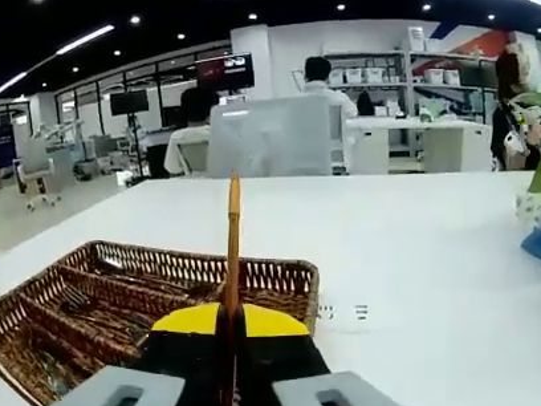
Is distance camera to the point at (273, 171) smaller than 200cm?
yes

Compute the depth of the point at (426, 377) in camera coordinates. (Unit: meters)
Roughly 0.177m.

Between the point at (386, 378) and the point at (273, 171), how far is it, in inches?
Straight line: 35.4in.

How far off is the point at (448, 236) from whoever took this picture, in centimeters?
Looks like 41.0cm.

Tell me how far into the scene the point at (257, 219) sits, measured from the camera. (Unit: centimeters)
56.6cm.

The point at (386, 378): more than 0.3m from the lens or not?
no

